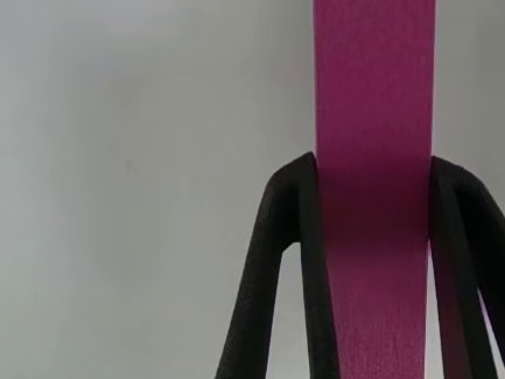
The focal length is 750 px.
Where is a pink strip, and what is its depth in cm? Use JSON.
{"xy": [374, 35], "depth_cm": 11.4}
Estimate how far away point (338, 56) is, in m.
0.115
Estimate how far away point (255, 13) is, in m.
0.185
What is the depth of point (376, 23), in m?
0.113
